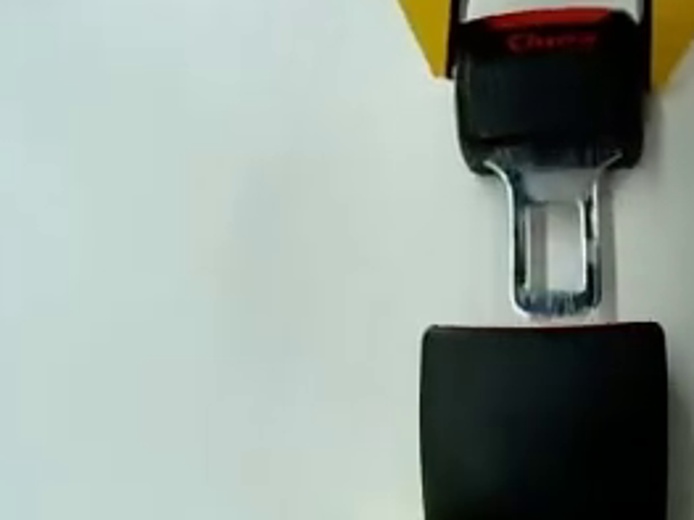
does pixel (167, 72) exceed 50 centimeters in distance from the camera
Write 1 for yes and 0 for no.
0

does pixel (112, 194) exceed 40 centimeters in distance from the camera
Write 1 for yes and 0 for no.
0

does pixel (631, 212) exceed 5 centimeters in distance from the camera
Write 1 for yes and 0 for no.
1

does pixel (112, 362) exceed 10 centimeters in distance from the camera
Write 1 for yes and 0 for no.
1

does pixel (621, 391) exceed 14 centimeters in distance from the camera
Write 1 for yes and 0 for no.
0

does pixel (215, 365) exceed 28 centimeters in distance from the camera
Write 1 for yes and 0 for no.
0

